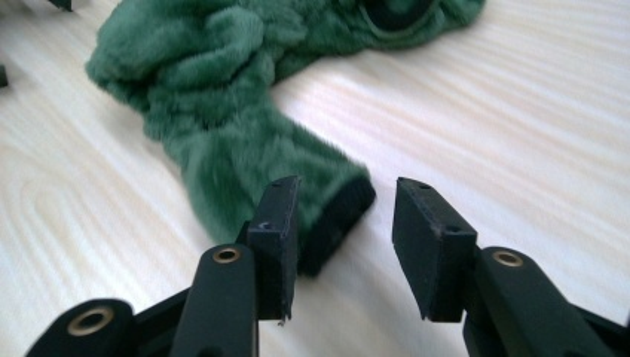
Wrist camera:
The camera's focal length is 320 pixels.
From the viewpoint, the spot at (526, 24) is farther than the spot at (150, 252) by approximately 4 cm.
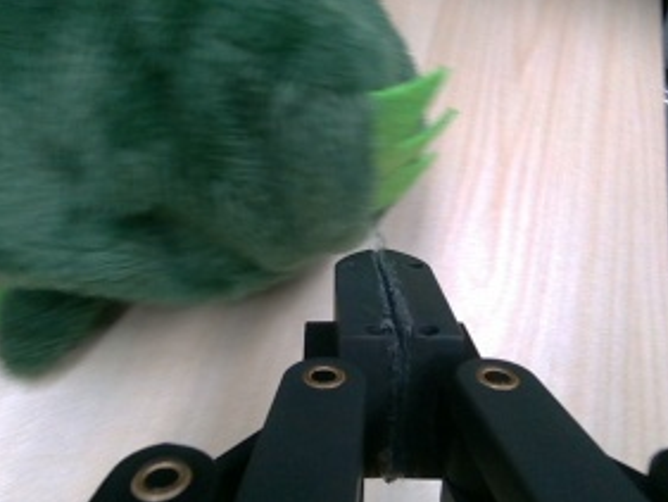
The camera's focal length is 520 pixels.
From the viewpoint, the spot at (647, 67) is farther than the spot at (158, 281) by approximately 11 cm.
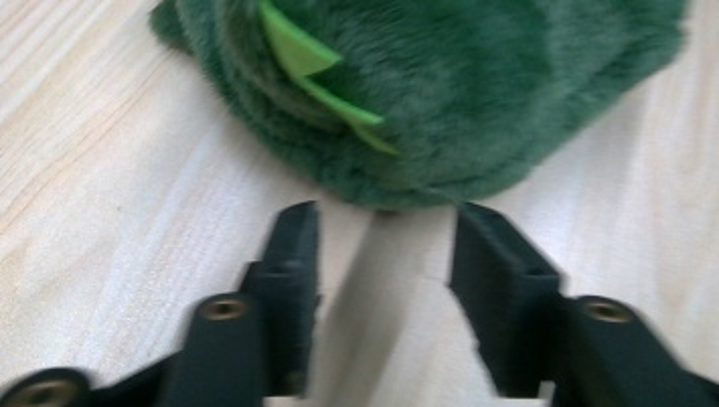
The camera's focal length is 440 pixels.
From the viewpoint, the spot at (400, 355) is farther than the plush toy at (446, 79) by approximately 2 cm.
